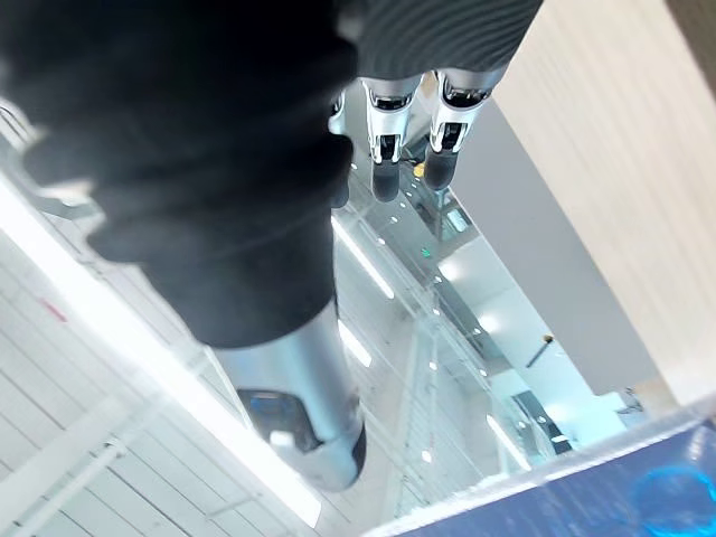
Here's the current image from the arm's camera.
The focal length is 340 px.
Input: Could you estimate how far the surface at (165, 73) is from the camera?
Output: Around 4.2 centimeters.
Input: In this image, which is closer: the surface at (322, 352) or the surface at (386, 101)?
Output: The surface at (322, 352).
Input: Estimate how far the surface at (201, 323) lies from the surface at (386, 101) in the physical scene.
Output: Around 12.1 centimeters.
Input: What's the spatial distance between the surface at (322, 352) and the surface at (335, 478)?
Output: Around 4.7 centimeters.
